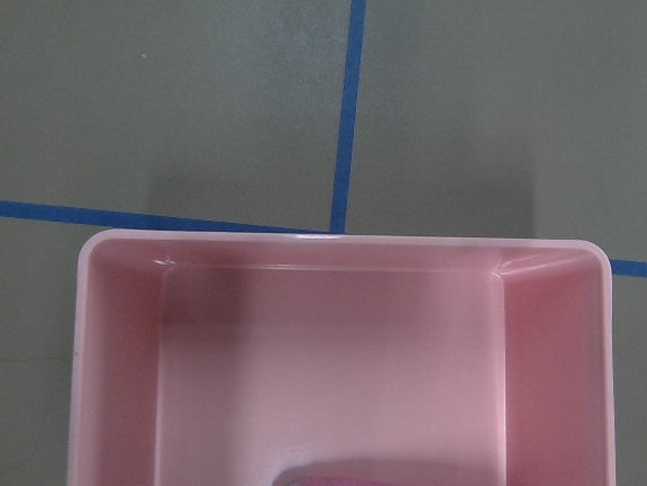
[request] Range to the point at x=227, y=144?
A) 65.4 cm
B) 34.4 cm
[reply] B)
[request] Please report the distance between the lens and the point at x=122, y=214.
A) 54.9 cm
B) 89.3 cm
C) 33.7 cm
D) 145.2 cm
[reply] C)
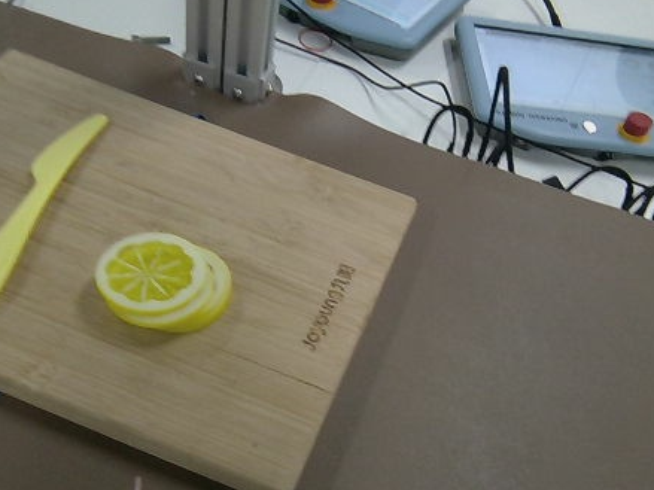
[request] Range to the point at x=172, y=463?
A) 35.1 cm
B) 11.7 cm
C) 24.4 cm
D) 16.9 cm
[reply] A)
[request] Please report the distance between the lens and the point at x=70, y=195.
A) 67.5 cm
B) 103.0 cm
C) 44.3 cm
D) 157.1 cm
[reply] C)
